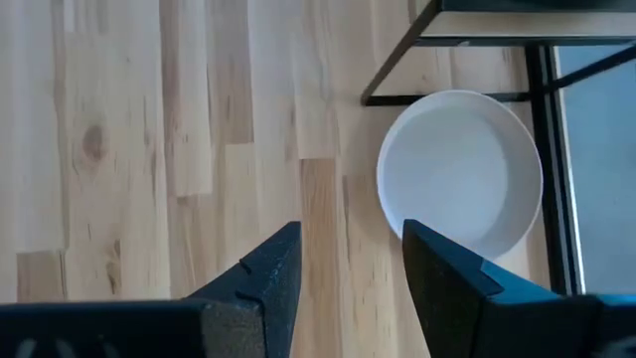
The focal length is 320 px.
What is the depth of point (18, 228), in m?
0.296
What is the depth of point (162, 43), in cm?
32.4
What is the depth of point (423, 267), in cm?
8.6
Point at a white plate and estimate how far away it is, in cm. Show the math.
Location: (460, 170)
Endpoints: (380, 150), (542, 190)
Apparent size = √((542 - 380)² + (190 - 150)²) = 167 px
Actual size ≈ 18.4 cm
Distance from the camera = focal length × actual size / apparent size = 320 × 18.4 / 167 = 35.3 cm
